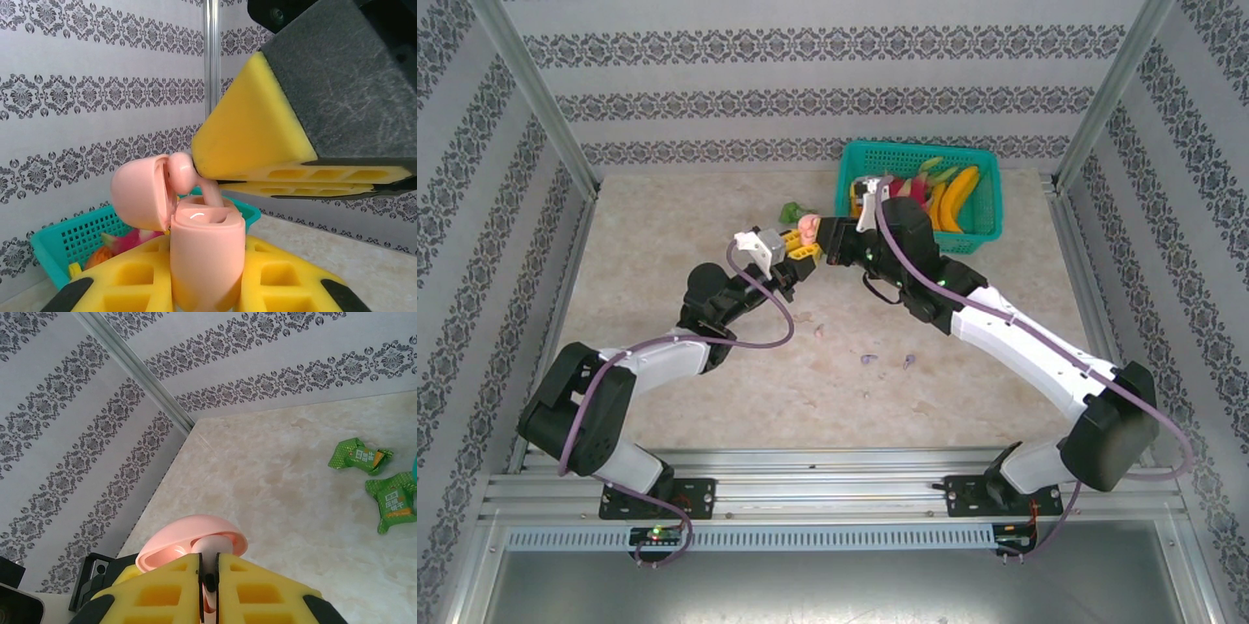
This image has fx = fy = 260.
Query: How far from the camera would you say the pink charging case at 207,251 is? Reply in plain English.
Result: Around 6.2 cm.
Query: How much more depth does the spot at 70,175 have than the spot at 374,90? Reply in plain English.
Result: Approximately 43.4 cm.
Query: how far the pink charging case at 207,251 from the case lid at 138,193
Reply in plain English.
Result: Looks like 2.5 cm.
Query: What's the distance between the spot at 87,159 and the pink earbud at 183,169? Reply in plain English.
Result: Roughly 49.4 cm in a straight line.
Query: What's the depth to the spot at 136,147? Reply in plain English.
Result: Around 61.7 cm.
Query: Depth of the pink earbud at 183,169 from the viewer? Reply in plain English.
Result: Around 8.3 cm.
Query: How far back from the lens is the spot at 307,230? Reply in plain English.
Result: Roughly 62.9 cm.
